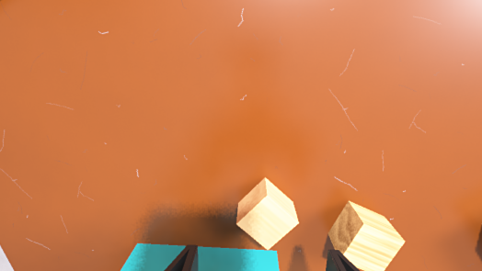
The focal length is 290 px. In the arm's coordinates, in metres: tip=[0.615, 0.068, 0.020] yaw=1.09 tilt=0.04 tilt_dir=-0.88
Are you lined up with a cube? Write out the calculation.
Cube: at (266, 214)
Going straight down, the gripper lands at: (260, 227)
Gap right in the picture ~ 0.003 m
Gap up in the picture ~ 0.008 m
Picture right, in the arm's axes = (cos(yaw), sin(yaw)) = (cos(1.09), sin(1.09)) = (0.462, 0.887)
Picture up, in the arm's axes = (-sin(yaw), cos(yaw)) = (-0.887, 0.462)
Move = gap right * picture right + gap up * picture up = 0.003 * (0.462, 0.887) + 0.008 * (-0.887, 0.462) = (-0.006, 0.006) m
Target = tip + move = (0.615, 0.068) + (-0.006, 0.006) = (0.609, 0.074) m
Distance to move = sqrt((-0.006)**2 + 0.006**2) = 0.008 m
Lined up (within 0.02 m)? 0.008 < 0.02, so yes
